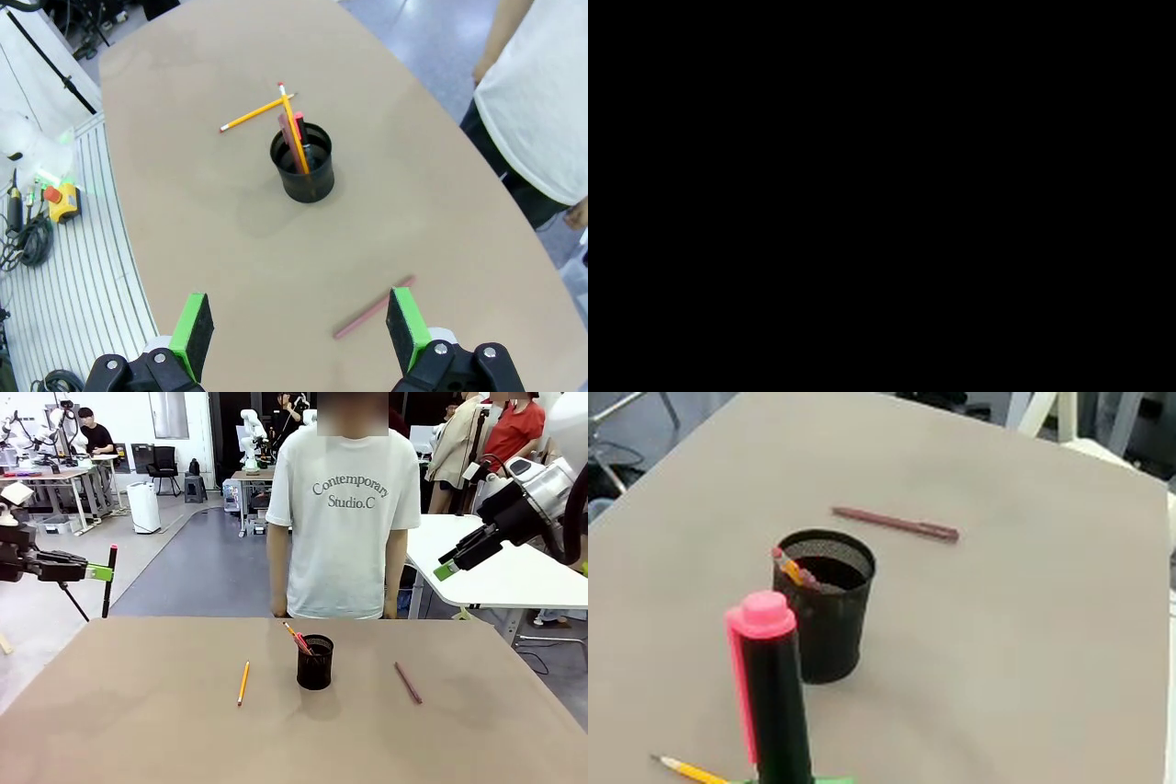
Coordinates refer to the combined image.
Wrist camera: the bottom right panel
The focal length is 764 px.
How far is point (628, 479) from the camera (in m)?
2.518
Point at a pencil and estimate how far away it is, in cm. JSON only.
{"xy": [694, 772], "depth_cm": 55.9}
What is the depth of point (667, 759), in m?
0.566
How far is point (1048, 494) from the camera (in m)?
0.903
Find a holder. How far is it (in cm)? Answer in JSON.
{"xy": [824, 606], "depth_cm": 58.4}
